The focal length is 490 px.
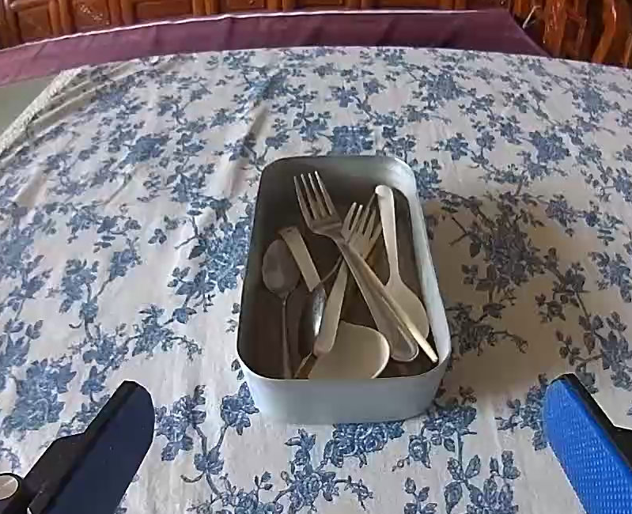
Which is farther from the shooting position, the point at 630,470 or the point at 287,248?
the point at 287,248

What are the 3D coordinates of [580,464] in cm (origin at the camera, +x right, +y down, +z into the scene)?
(5.7, 4.6, 8.9)

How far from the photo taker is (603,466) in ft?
0.256

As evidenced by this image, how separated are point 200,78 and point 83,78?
217 millimetres

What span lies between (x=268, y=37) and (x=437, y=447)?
1.017 metres

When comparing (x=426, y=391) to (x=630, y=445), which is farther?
(x=426, y=391)

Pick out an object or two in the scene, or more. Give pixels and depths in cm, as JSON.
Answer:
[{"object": "grey rectangular metal tin", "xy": [343, 389], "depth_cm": 25.5}, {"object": "dull metal spoon", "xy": [278, 266], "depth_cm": 36.8}, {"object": "blue-and-white floral tablecloth", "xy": [588, 223], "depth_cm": 40.9}]

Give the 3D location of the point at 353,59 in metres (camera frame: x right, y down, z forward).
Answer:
(0.052, -0.289, 0.671)

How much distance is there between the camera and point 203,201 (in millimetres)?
444

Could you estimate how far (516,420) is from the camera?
0.281 metres

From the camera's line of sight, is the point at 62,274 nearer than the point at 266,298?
No

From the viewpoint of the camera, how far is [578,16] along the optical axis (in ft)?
2.773

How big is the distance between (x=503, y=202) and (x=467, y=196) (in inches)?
1.38

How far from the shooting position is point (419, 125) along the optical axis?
1.754 ft

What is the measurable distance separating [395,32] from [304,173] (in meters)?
0.826

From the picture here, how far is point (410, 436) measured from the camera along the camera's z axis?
279 millimetres

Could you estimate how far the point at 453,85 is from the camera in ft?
1.994

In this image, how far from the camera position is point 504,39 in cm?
103.8
